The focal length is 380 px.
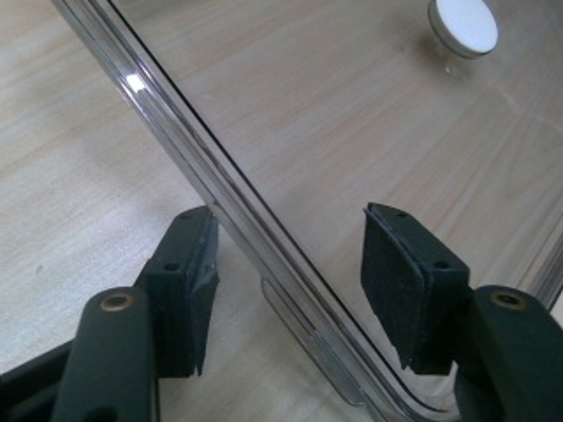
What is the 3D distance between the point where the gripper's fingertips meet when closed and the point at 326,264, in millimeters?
15

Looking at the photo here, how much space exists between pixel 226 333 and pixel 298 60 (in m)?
0.115

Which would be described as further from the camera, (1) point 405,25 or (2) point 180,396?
(1) point 405,25

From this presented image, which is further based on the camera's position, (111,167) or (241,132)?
(241,132)

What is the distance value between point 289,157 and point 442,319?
8.4 centimetres

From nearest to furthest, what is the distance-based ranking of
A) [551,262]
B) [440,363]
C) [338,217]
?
[440,363]
[338,217]
[551,262]

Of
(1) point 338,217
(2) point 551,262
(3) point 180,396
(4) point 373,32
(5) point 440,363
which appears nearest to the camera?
(5) point 440,363

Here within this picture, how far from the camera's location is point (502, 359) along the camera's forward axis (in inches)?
2.29

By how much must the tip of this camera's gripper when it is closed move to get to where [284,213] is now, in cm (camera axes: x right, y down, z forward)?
(0.0, -0.7, 1.4)

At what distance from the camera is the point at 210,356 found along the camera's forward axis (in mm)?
107

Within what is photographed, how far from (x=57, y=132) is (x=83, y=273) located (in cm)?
4.8

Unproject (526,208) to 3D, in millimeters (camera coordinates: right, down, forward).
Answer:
(106, -1, 173)

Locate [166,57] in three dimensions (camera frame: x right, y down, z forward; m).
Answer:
(-0.044, -0.059, 0.143)

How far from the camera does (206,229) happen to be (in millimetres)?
88

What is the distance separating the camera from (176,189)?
0.394 feet

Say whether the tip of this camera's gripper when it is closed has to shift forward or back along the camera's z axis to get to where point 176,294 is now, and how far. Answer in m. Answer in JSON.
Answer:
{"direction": "back", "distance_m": 0.044}

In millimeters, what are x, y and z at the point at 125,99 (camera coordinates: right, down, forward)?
(-54, -38, 127)

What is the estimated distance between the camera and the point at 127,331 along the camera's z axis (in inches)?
2.34

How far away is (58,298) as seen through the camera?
100 millimetres

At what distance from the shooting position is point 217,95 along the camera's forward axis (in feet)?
0.469

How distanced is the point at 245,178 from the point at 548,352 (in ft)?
0.296

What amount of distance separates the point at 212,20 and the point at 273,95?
0.043 metres

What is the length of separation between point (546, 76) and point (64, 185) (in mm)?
244

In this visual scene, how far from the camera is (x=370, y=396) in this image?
100 mm

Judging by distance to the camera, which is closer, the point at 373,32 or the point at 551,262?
the point at 551,262

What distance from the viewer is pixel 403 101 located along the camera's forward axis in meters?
0.174

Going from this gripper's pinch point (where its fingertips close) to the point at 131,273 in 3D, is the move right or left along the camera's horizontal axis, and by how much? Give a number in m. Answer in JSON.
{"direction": "left", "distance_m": 0.045}
